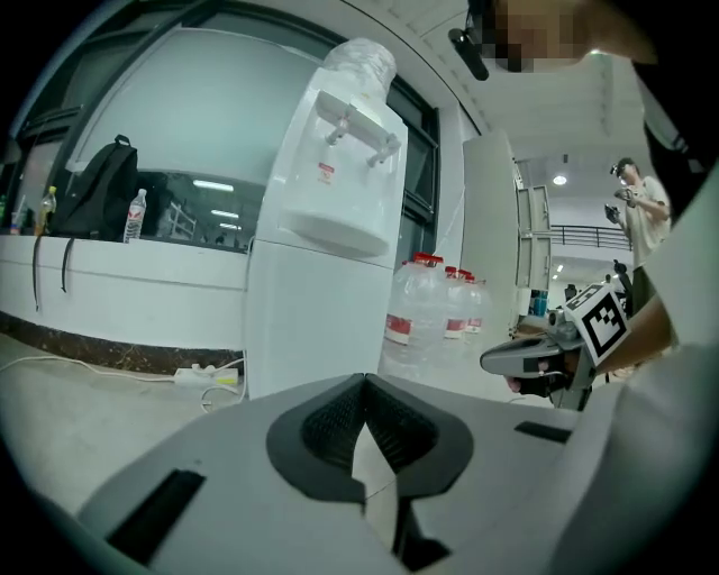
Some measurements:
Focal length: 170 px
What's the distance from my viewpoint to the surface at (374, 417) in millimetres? Roughly 91 mm.
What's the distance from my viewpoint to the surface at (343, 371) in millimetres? Roughly 342 mm.
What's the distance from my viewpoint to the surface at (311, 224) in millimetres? Roughly 250 mm.
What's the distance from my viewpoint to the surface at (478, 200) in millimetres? Roughly 1109 mm.
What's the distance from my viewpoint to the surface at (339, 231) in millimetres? Roughly 276 mm.
